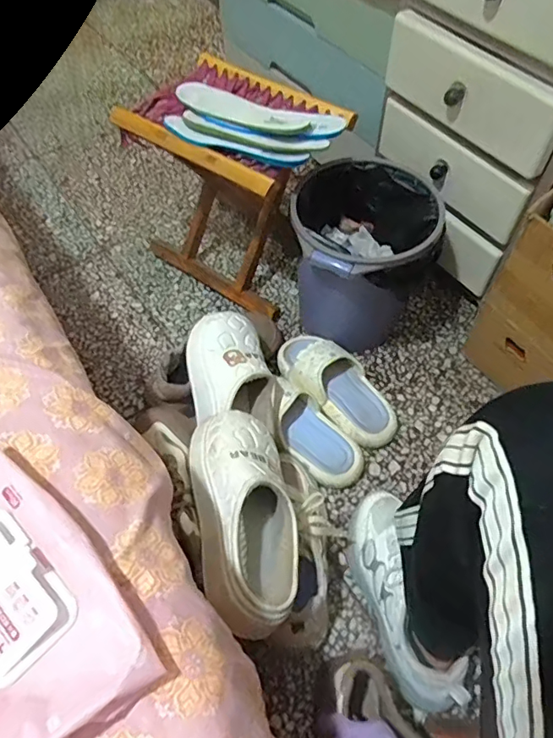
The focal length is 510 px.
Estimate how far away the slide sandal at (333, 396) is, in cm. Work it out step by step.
Edge pixels: (288, 340), (393, 438)
True size ≈ 23.7 cm
Apparent size = sqrt((393 - 288)^2 + (438 - 340)^2) = 144 px
Depth = focal length * true size / apparent size = 510 * 23.7 / 144 = 83.9 cm
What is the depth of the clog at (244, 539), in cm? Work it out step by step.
Edge pixels: (232, 410), (259, 639)
True size ≈ 26.1 cm
Apparent size = sqrt((259 - 232)^2 + (639 - 410)^2) = 231 px
Depth = focal length * true size / apparent size = 510 * 26.1 / 231 = 57.6 cm
